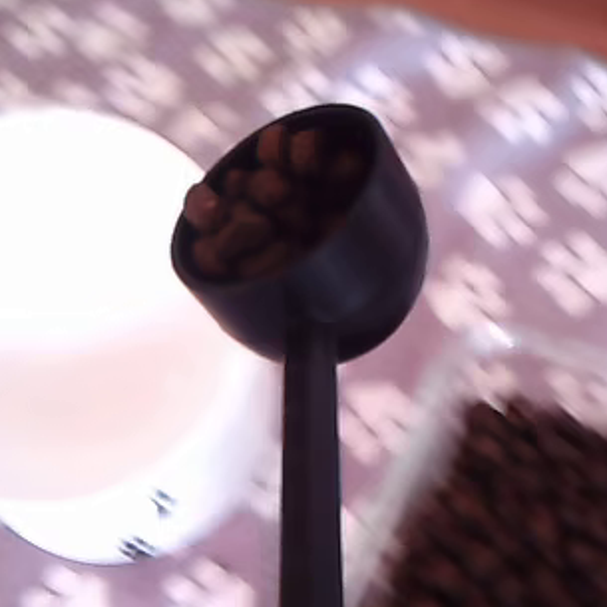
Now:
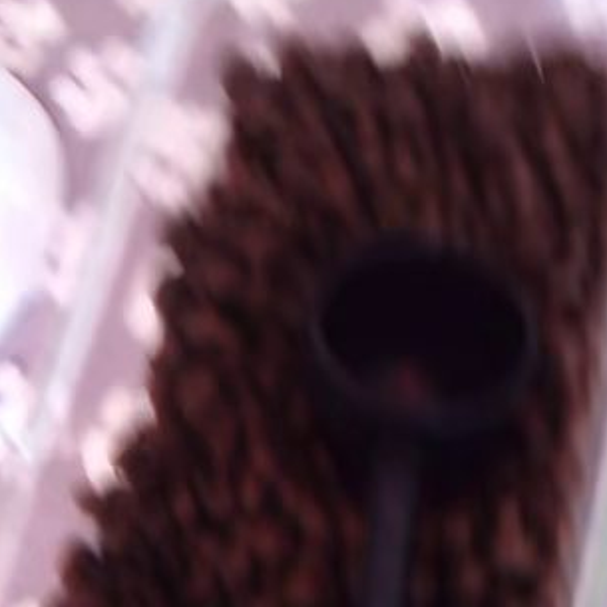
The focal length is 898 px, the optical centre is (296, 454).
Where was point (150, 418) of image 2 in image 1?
out of view
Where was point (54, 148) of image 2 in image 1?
[275, 385]
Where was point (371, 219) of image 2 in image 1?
[564, 560]
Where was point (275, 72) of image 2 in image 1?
[503, 420]
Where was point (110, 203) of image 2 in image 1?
hidden
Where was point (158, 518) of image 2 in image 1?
out of view
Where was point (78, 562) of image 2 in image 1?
out of view
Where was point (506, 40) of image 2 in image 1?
out of view
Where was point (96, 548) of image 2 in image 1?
out of view
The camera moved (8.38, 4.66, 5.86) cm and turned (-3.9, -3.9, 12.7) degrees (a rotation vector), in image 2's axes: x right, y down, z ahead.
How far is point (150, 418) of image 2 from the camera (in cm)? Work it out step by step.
Match in image 1: out of view, so can't triangulate
Estimated depth: about 20.6 cm
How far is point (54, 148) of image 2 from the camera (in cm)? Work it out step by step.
Match in image 1: (275, 385)
Lens distortion: small
Without the rotation = (275, 385) rotated by (3.9, 3.9, -12.7) degrees = (314, 323)
Parallax in x = 314 - 54 = 260 px
Pixels from centre = 314 - 296 = 18 px
Depth = (focal length * move right - pixels from centre * move ahead) / parallax = (898 * 8.38 - 18 * 5.86) / 260 = (7525.24 - 105.48) / 260 = 7419.76 / 260 = 28.5 cm
